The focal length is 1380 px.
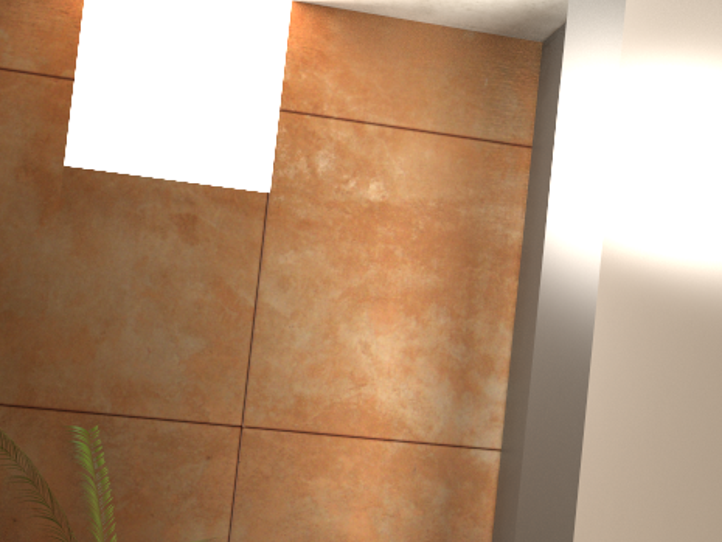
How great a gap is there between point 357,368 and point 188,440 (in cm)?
55

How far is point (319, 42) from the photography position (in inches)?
170

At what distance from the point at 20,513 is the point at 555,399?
5.53 feet

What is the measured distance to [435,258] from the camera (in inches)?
170

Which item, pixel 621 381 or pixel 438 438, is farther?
pixel 438 438

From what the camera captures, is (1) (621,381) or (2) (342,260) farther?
(2) (342,260)

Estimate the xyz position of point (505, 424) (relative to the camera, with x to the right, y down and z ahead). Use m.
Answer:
(0.45, 0.48, 4.29)

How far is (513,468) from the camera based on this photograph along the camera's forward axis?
4120mm

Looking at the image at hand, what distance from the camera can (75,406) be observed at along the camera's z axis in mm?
4158

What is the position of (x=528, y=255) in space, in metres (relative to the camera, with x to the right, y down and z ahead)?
(0.52, -0.05, 4.25)

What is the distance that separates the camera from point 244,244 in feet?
14.0

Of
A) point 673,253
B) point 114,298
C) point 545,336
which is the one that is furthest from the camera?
point 114,298

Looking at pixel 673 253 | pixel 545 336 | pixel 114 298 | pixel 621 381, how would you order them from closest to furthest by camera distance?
pixel 673 253 → pixel 621 381 → pixel 545 336 → pixel 114 298

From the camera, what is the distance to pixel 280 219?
427 centimetres

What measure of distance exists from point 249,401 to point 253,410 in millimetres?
32

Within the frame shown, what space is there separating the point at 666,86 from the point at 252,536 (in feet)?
7.39

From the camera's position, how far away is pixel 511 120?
4.39m

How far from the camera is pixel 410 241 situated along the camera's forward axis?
4320mm

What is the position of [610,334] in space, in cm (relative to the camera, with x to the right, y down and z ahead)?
(48, 12, 261)

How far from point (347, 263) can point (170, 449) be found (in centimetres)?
77

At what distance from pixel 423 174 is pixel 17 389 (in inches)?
53.7

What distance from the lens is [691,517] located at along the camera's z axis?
2.09 m

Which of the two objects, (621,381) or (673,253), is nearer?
(673,253)
